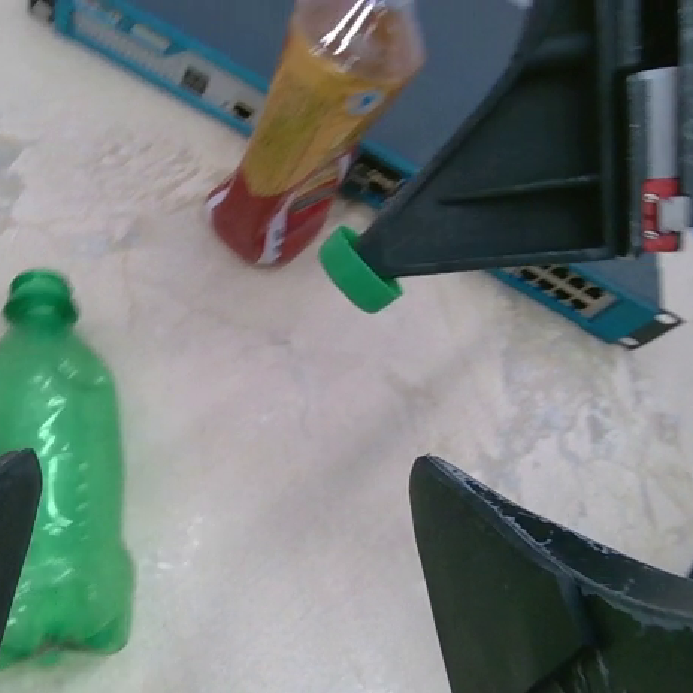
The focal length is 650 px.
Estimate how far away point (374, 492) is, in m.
0.34
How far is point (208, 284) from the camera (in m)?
0.37
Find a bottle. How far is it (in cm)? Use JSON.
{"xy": [42, 404], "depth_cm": 24.0}
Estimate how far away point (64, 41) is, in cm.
41.8
